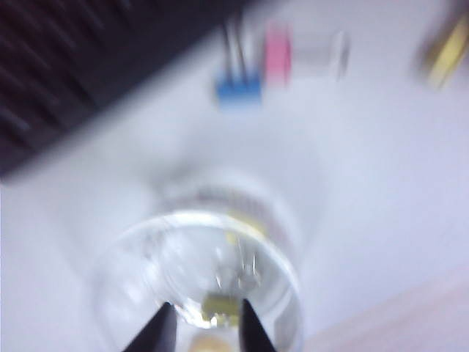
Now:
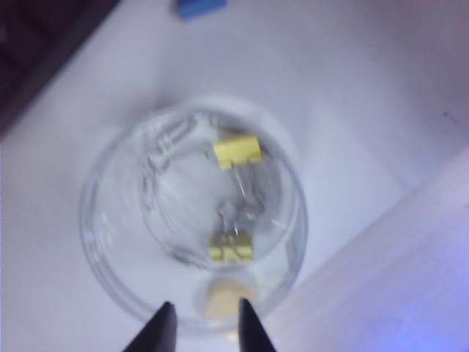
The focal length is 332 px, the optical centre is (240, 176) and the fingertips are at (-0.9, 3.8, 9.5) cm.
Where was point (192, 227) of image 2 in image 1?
[187, 284]
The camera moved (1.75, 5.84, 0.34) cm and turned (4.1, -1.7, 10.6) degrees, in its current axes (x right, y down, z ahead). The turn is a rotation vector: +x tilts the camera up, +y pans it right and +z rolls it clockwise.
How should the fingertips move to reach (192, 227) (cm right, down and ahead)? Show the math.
In image 1: (187, 284)
Lens distortion: small
With the camera's turn undone = (187, 284) rotated by (-4.1, 1.7, -10.6) degrees = (219, 318)
Shift in y = 318 - 227 = 91 px
Pixels from centre = 318 - 176 = 142 px
Depth = (focal length · move down - pixels from centre · move ahead) / shift = (332 · 5.84 - 142 · 0.34) / 91 = (1938.88 - 48.28) / 91 = 1890.6 / 91 = 20.8 cm
Right of the camera = (x - centre x) · depth / focal length = (192 - 240) · 20.8 / 332 = -3.0 cm
Down from the camera = (y - centre y) · depth / focal length = (227 - 176) · 20.8 / 332 = 3.2 cm
From the fingertips = (right, down, depth) - fingertips = (-3.0, 3.2, 20.8) - (-0.9, 3.8, 9.5) = (-2.1, -0.6, 11.3) cm
Between the fingers? no
